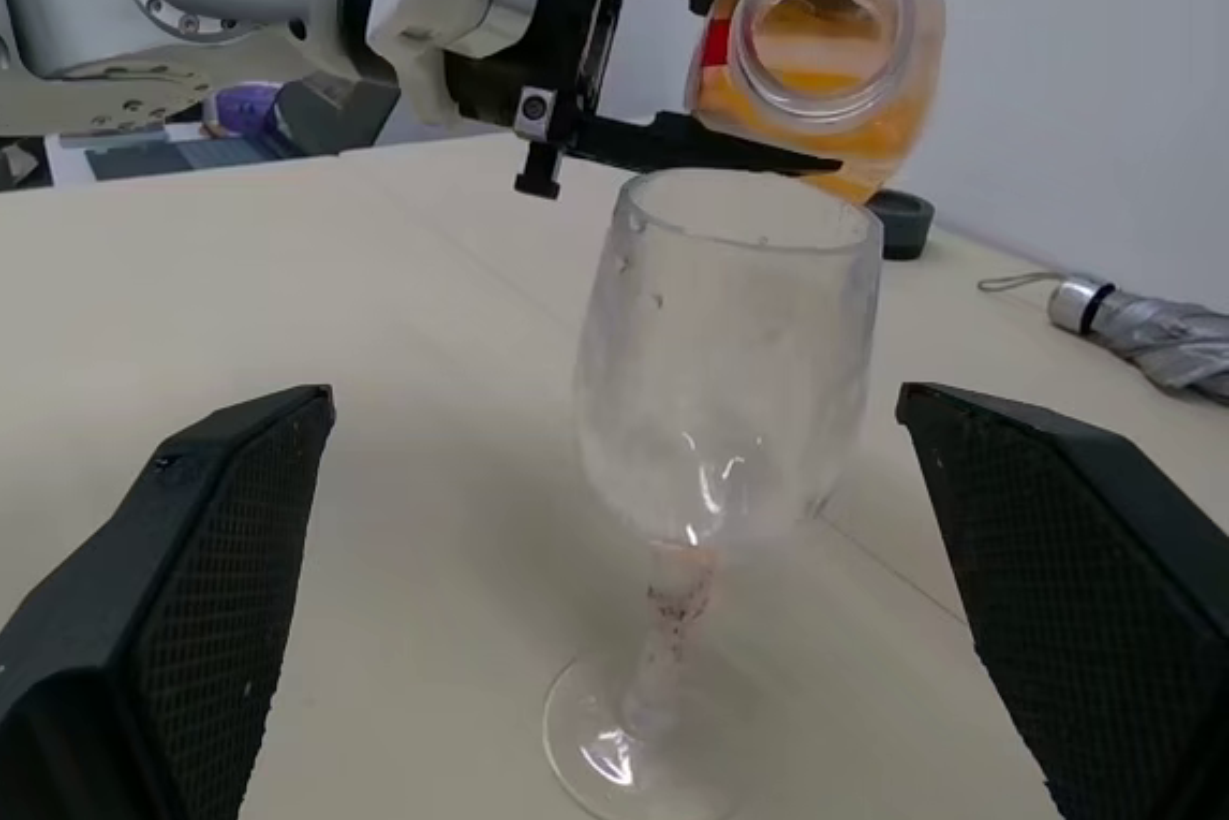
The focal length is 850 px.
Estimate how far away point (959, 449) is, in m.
0.091
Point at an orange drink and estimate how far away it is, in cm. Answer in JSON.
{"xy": [818, 74], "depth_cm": 20.3}
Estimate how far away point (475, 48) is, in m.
0.208
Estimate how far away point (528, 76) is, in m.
0.227
